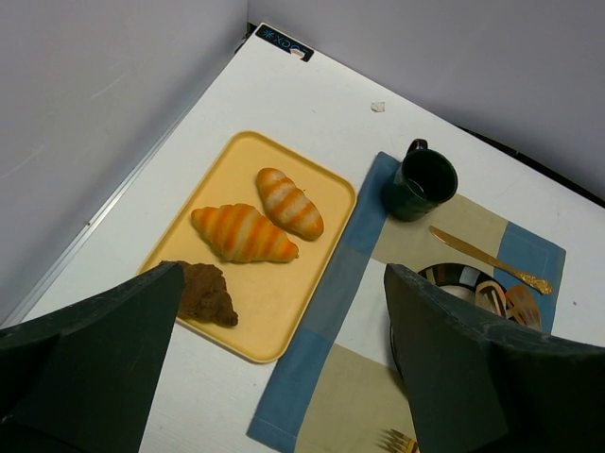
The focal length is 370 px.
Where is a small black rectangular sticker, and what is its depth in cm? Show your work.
Pixel: (276, 38)
Opposite edges: (258, 28), (310, 57)
Size in the image = √((310 - 258)² + (57 - 28)²) = 60 px
Real size ≈ 11.2 cm
Distance from the camera = focal length × real size / size in the image = 370 × 11.2 / 60 = 69.1 cm
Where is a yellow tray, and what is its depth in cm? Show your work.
Pixel: (271, 293)
Opposite edges: (182, 208), (318, 281)
Size in the image = √((318 - 182)² + (281 - 208)²) = 154 px
Real size ≈ 22.3 cm
Distance from the camera = focal length × real size / size in the image = 370 × 22.3 / 154 = 53.6 cm
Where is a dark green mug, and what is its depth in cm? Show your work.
Pixel: (423, 183)
Opposite edges: (393, 215), (443, 156)
Size in the image = √((443 - 393)² + (215 - 156)²) = 77 px
Real size ≈ 11.5 cm
Distance from the camera = focal length × real size / size in the image = 370 × 11.5 / 77 = 55.3 cm
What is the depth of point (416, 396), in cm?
11.0
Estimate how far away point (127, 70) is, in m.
0.466
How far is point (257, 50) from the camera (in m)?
0.671
